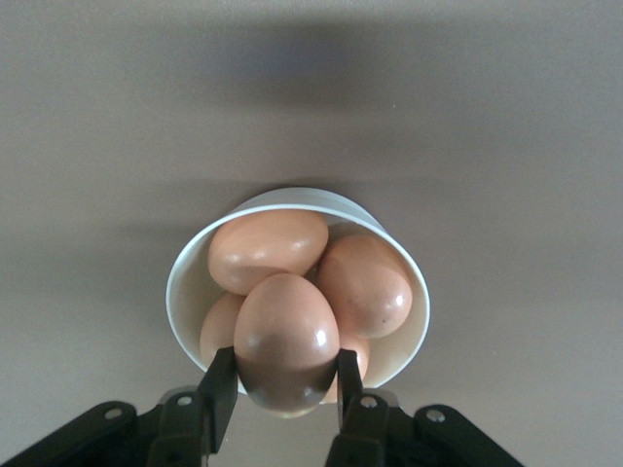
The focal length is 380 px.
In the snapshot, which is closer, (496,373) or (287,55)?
(287,55)

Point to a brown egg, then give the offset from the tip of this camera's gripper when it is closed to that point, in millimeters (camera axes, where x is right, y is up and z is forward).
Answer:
(284, 336), offset (0, 23, -27)

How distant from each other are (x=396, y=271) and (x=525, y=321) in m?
0.121

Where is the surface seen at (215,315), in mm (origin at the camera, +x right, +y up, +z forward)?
(-48, -40, 185)

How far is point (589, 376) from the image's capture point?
251 millimetres

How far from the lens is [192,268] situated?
178 mm

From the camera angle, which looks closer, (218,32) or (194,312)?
(218,32)

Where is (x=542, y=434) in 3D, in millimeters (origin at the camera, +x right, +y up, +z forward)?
(174, -152, 284)

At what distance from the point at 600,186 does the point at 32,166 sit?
28.4 cm

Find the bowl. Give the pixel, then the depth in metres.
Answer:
[186, 282], 0.179 metres

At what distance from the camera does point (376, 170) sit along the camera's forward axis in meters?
0.184

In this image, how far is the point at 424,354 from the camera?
0.804 feet

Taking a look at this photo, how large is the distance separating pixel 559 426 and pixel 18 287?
38.2cm

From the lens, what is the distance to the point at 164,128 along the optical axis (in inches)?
6.95

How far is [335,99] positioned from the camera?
0.553ft

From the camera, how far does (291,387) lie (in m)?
0.138

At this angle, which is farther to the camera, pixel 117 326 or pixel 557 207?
pixel 117 326

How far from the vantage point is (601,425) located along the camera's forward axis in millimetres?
277

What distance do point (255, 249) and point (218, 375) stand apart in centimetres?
5.3
